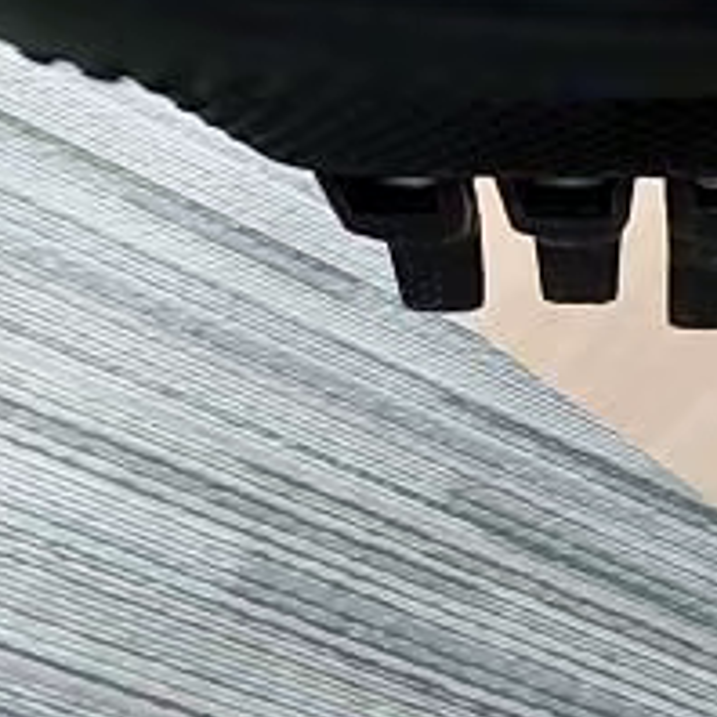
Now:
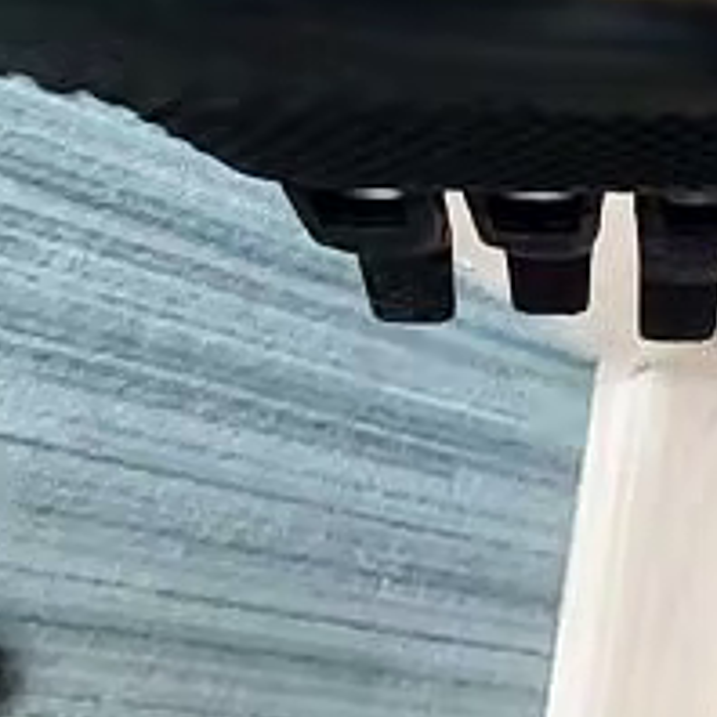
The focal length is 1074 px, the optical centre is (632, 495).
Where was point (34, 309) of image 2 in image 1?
[481, 659]
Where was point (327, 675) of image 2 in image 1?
out of view
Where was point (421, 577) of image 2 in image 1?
out of view
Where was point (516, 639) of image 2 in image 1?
out of view
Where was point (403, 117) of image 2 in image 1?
on the gripper
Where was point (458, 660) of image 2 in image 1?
out of view
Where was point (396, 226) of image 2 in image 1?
on the gripper
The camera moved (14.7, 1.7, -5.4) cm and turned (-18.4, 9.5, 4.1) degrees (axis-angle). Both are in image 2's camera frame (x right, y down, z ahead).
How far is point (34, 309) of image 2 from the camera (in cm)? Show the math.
In image 1: (481, 659)
Lens distortion: small
Without the rotation = (481, 659) rotated by (18.4, -9.5, -4.1) degrees = (292, 328)
Disparity in x = 292 - 34 = 258 px
Pixels from centre = 292 - 632 = -340 px
Depth = (focal length × move right - pixels from centre × move ahead) / disparity = (1074 × 14.7 - (-340) × (-5.4)) / 258 = (15787.8 - 1836) / 258 = 13951.8 / 258 = 54.1 cm
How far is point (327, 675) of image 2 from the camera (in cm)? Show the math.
In image 1: out of view, so can't triangulate
Depth by eye ≈ 60.6 cm
